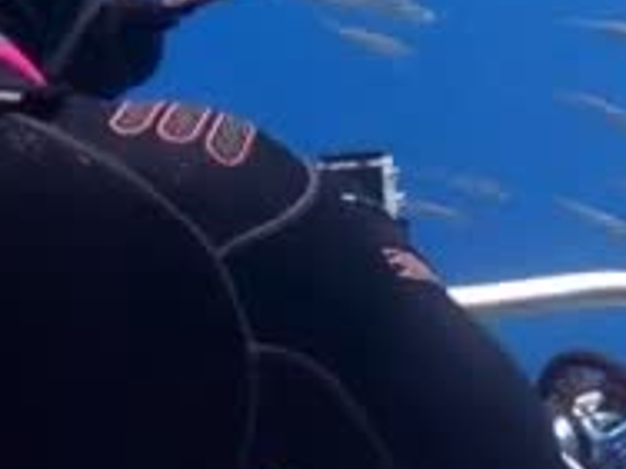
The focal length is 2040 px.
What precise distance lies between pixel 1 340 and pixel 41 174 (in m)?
0.09

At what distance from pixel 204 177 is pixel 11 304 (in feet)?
0.42

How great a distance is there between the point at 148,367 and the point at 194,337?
29 millimetres

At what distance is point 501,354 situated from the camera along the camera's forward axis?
4.23ft

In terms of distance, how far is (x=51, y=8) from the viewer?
1275 millimetres

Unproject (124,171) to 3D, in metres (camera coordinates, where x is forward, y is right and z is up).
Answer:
(1.08, -0.10, 0.03)

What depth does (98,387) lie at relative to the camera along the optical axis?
3.59 ft

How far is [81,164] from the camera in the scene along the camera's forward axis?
1.07 meters

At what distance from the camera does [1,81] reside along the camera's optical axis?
1.10 m

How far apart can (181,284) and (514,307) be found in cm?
105

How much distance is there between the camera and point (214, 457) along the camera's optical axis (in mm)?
1133

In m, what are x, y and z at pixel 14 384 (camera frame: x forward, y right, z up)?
(1.08, -0.16, -0.08)

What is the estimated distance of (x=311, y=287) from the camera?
3.76ft

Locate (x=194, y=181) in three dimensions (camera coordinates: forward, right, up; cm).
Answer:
(111, -6, 3)

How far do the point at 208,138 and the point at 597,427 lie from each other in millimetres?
698

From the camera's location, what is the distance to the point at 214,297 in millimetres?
1093

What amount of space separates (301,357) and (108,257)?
142mm

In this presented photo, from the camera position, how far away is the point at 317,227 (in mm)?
1153
